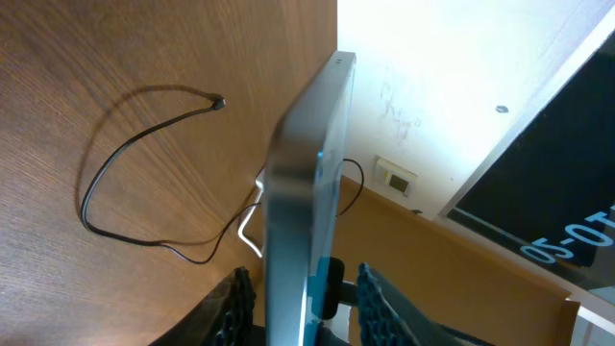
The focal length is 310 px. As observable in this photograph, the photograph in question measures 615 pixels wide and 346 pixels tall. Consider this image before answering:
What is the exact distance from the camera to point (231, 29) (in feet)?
1.232

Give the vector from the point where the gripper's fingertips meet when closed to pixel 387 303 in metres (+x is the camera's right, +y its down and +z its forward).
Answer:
(0.019, -0.005, -0.026)

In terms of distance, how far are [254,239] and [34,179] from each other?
0.531m

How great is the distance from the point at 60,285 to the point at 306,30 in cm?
48.3

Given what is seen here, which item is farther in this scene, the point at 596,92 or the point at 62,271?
the point at 596,92

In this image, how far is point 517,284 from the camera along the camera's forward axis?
0.877 metres

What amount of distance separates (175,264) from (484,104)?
60.3 centimetres

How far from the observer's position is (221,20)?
0.357m

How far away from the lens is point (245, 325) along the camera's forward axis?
8.7 cm

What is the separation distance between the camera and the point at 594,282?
0.794 meters

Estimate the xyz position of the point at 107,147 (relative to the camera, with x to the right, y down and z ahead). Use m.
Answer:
(-0.201, -0.026, 0.310)

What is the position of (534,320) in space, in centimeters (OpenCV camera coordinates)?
(60.6, 39.4, 82.6)

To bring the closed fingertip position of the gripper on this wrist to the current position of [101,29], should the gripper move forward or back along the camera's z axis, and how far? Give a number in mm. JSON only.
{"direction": "forward", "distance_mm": 160}

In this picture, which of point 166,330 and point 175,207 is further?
point 166,330

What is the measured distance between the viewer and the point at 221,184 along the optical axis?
0.518m

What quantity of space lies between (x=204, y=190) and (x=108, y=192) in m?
0.161

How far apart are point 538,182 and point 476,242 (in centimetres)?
37.6

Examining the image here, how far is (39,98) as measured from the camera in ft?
0.792

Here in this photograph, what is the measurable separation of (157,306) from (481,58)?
2.211 feet

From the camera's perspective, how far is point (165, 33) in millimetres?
305

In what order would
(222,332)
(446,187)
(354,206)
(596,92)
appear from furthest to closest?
(354,206), (446,187), (596,92), (222,332)

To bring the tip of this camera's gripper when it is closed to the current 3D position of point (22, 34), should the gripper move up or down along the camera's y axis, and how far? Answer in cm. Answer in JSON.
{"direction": "up", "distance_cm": 13.1}

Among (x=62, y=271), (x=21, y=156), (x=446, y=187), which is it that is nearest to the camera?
(x=21, y=156)

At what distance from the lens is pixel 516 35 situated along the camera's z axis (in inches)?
16.98

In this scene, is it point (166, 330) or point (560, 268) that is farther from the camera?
point (560, 268)

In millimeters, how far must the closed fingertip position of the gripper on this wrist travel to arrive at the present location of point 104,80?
282

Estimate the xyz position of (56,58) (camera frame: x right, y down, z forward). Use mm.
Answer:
(-194, -89, 238)
